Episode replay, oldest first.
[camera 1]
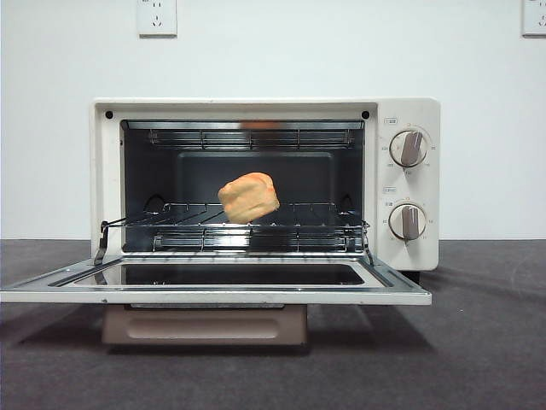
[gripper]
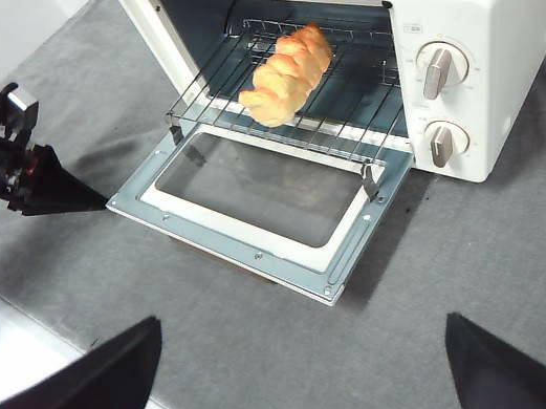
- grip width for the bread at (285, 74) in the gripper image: 5.0 centimeters.
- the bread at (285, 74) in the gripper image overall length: 10.7 centimeters.
